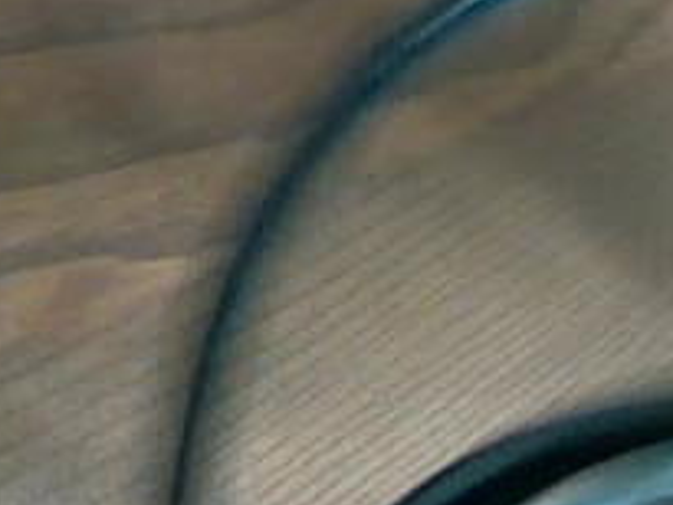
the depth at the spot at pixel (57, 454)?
0.200 metres

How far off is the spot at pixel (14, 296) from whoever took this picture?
0.198 metres

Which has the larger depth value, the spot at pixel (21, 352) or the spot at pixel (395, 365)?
the spot at pixel (395, 365)

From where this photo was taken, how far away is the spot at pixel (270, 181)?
0.241 metres

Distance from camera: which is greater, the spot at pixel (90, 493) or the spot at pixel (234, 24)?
the spot at pixel (234, 24)

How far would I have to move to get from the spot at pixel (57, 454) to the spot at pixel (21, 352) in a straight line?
0.020 metres

